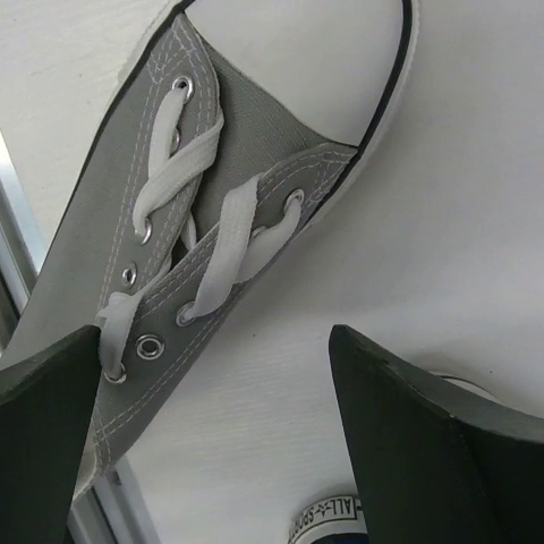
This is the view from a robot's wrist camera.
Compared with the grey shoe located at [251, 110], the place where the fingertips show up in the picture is lower.
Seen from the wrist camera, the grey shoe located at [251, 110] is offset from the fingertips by 1 cm right.
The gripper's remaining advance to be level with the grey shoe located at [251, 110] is 5 cm.
